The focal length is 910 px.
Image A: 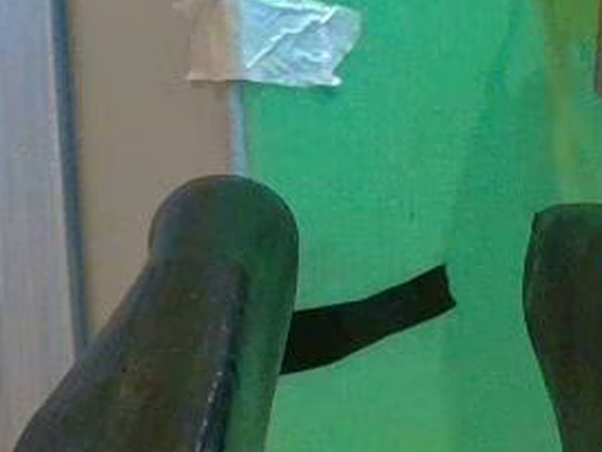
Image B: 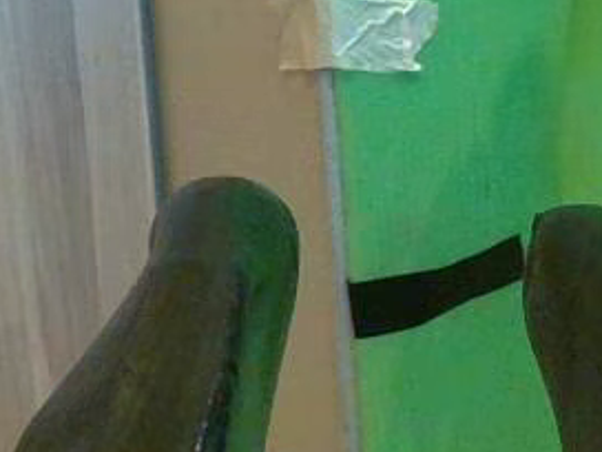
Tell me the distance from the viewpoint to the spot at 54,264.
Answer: 359 mm
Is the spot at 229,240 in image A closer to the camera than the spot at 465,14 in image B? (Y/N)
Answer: Y
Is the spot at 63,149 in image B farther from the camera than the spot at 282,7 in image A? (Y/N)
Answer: Y
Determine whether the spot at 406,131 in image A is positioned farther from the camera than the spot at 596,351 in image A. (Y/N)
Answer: Y
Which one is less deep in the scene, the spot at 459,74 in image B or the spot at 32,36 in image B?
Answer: the spot at 459,74 in image B
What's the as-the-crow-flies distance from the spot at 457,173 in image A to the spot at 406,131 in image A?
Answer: 19 mm
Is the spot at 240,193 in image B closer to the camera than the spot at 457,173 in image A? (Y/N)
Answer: Y
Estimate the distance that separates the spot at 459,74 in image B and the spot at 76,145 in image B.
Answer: 183 mm
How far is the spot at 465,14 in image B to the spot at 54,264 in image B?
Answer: 209 mm
